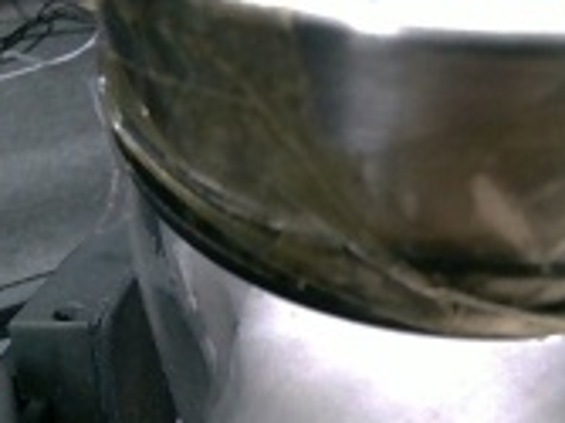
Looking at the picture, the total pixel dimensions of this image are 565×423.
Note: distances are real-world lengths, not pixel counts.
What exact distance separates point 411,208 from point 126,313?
4.1 centimetres

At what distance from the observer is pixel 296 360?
6.2 centimetres

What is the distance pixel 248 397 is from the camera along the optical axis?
70 mm

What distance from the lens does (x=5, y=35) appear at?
1973mm

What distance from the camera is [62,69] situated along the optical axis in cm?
182.5

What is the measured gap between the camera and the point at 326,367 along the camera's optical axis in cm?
6.1

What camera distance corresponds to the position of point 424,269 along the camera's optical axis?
1.99 inches

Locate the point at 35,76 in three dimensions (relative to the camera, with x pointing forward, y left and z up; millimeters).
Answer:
(1816, 586, 325)

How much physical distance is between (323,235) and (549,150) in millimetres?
17

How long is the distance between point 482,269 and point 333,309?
0.012 meters

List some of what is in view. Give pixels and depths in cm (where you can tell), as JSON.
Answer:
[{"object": "silver lid", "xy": [512, 55], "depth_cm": 4.1}, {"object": "clear jar", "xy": [427, 360]}]

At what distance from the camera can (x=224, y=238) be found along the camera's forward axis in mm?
57

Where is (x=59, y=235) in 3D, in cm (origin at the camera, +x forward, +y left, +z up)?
(139.9, 40.8, -4.4)

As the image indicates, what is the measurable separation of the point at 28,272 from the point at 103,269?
132.1cm

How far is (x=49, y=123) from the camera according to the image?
166.5cm
